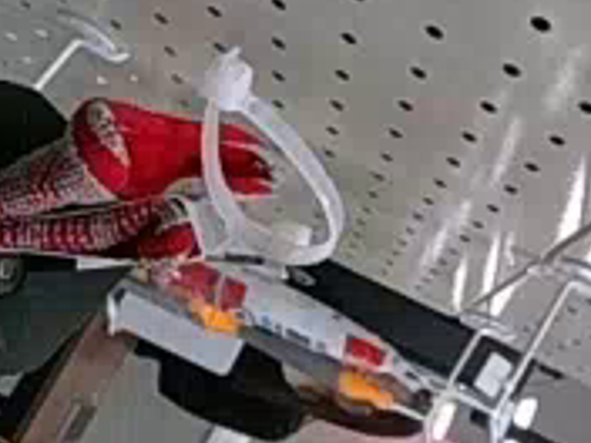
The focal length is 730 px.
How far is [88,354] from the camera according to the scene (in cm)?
134.7

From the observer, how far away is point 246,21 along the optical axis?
0.300 m

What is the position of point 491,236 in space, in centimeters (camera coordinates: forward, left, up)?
(37.8, -10.5, -0.8)

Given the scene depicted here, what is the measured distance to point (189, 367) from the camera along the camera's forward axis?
1.637 m

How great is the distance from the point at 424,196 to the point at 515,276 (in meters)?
0.088

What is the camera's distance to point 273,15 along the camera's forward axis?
0.286m

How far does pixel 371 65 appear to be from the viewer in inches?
11.16

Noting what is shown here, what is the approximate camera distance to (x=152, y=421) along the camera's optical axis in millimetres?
2629

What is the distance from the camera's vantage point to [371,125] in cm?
33.1

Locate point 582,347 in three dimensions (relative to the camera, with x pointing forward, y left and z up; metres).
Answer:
(0.474, -0.197, -0.087)

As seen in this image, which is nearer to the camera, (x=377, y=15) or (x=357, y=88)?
(x=377, y=15)

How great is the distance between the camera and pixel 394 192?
1.282 ft

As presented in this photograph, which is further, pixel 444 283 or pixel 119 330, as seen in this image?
pixel 119 330

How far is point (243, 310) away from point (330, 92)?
0.110 metres

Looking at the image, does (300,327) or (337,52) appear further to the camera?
(300,327)

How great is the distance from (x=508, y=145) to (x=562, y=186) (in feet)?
0.104

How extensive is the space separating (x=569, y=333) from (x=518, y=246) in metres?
0.128
